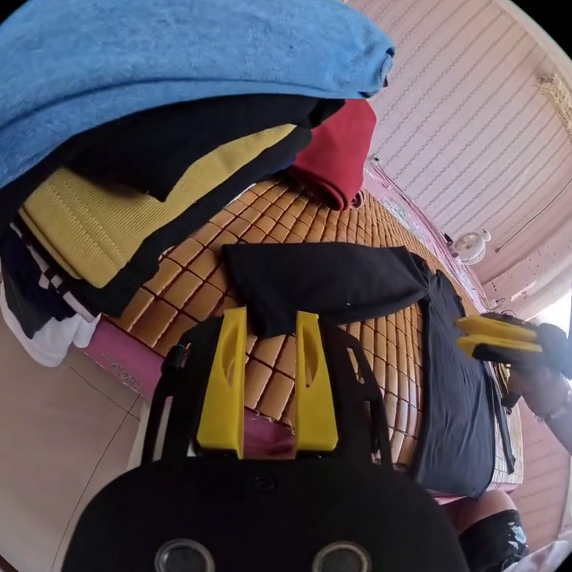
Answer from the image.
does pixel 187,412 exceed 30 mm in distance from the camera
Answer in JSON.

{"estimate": true}

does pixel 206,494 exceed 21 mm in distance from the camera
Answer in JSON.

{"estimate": true}

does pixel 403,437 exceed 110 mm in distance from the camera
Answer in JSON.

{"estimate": true}

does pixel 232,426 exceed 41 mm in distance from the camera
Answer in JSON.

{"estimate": true}

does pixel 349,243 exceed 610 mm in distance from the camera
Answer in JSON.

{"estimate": false}

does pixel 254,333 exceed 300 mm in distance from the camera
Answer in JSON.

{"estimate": false}

